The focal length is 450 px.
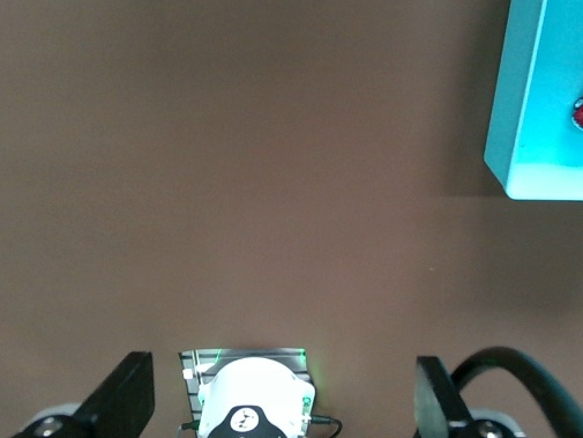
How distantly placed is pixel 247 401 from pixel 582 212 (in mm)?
540

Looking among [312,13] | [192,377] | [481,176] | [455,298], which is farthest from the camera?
[192,377]

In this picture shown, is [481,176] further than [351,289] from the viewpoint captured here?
No

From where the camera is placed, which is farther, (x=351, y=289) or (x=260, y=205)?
(x=351, y=289)

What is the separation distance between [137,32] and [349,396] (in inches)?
24.59

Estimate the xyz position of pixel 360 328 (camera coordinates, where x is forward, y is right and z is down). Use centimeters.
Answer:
(68.9, 10.7, 16.8)

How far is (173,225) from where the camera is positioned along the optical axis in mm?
627

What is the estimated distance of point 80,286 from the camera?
0.677 metres

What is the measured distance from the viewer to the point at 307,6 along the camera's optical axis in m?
0.500

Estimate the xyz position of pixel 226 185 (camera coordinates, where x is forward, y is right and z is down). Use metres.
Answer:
(0.598, -0.085, -0.045)

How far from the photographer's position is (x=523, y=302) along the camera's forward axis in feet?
2.155

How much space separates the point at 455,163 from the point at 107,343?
58.7 centimetres

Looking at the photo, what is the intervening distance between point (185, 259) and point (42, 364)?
1.043 ft

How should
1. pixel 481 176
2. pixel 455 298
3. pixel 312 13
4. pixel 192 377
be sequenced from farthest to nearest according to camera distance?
pixel 192 377 > pixel 455 298 > pixel 481 176 > pixel 312 13

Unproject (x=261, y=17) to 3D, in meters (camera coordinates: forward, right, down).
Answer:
(0.508, -0.035, -0.232)

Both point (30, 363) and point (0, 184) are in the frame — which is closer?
point (0, 184)

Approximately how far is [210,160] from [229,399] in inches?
13.85

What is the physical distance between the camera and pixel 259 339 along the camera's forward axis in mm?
705

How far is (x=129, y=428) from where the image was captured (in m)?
0.136

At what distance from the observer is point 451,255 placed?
2.062 ft

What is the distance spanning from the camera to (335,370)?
0.725 m

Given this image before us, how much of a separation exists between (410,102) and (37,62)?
453 millimetres

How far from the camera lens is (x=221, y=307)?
26.88 inches
